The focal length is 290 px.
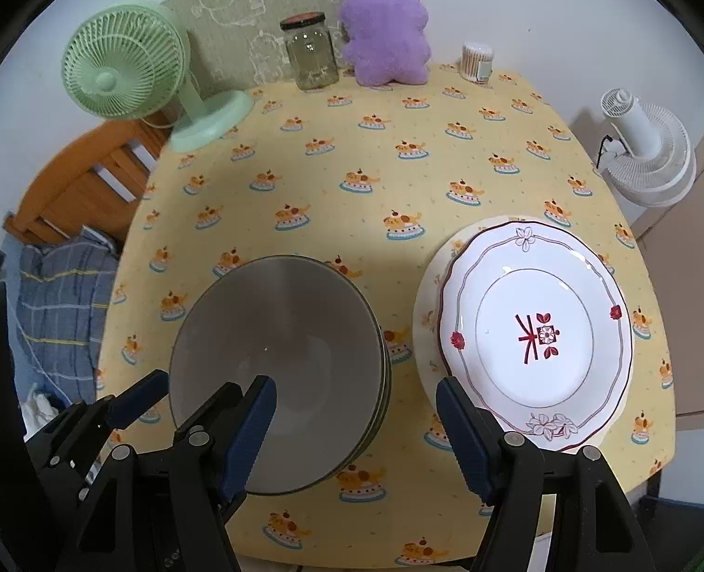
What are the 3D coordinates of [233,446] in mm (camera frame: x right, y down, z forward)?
(-34, 45, 68)

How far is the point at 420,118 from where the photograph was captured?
1.128 ft

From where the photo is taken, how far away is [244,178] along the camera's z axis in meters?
0.34

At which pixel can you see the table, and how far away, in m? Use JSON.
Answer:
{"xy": [381, 142], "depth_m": 0.330}

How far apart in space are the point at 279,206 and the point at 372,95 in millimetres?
250

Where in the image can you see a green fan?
(124, 67)

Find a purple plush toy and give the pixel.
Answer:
(386, 39)

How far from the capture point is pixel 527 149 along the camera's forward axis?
0.30 metres

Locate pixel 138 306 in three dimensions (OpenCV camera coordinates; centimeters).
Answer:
(-26.4, 2.0, 28.3)

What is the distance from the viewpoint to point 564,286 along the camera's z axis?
20.0cm

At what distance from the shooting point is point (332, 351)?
154mm

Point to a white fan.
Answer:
(647, 146)

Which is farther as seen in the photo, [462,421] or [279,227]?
[279,227]

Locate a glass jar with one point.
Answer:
(311, 53)

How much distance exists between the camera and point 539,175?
28.5 cm

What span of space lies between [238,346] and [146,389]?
0.07 meters

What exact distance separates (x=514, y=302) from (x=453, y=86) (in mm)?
398

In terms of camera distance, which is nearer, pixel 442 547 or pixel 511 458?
pixel 511 458

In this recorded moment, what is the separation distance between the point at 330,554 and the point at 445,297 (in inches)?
9.12

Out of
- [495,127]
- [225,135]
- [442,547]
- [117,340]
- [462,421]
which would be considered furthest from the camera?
[225,135]

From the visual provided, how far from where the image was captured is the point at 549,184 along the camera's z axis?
279 millimetres

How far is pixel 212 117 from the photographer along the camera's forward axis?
39.5 cm

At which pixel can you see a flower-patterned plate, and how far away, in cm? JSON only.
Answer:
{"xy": [535, 333], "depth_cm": 19.3}
